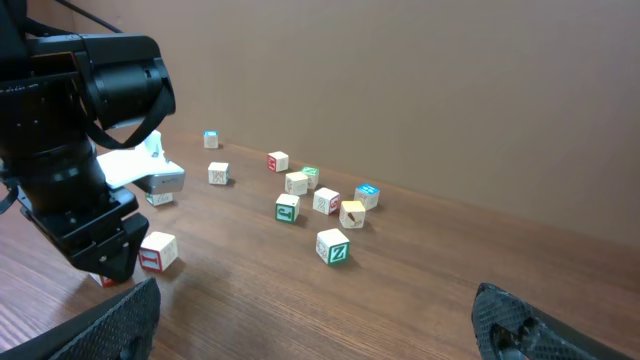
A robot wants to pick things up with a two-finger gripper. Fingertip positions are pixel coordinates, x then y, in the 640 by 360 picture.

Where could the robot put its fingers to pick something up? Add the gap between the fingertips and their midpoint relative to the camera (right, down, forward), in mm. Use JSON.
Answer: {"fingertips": [[331, 218], [370, 221]], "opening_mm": 60, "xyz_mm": [51, 61, 487]}

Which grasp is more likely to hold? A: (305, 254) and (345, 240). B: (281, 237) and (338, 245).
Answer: A

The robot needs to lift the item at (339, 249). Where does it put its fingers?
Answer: [[302, 248], [361, 255]]

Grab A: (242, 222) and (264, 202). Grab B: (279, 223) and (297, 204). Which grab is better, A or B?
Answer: B

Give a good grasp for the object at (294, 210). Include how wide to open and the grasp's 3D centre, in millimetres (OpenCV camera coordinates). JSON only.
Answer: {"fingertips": [[265, 216], [301, 206]], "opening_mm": 66, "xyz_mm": [-50, 49, 492]}

